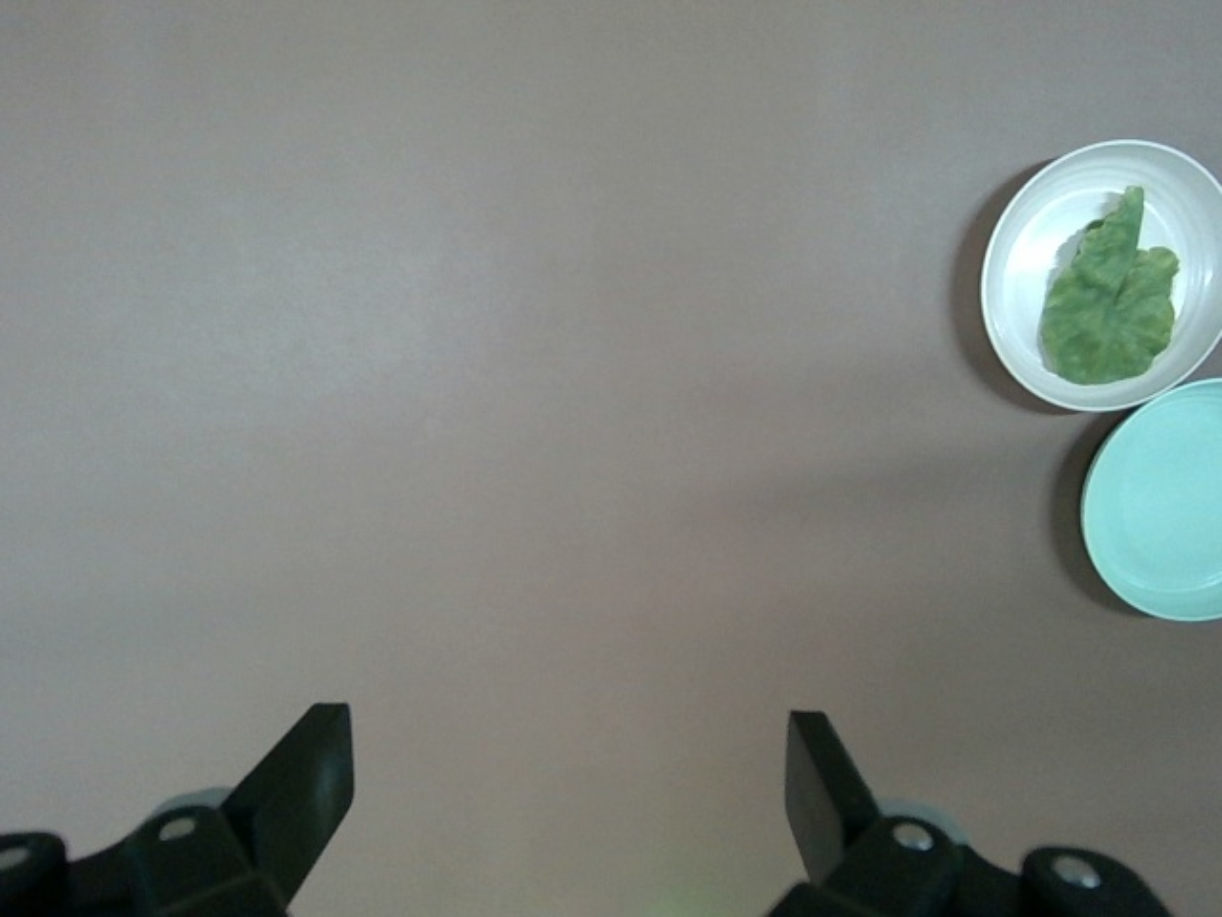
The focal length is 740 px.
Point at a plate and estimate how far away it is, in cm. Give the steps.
Position in the image: (1152, 497)
Edges: (1152, 402), (1152, 614)
Size in the image = 614 - 402 = 212 px
Physical size ≈ 17.7 cm
Depth = focal length * physical size / size in the image = 740 * 17.7 / 212 = 61.8 cm
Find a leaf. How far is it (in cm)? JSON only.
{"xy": [1110, 316], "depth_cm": 56.8}
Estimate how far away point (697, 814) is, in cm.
65.8
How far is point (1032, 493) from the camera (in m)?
0.610
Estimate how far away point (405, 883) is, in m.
0.667
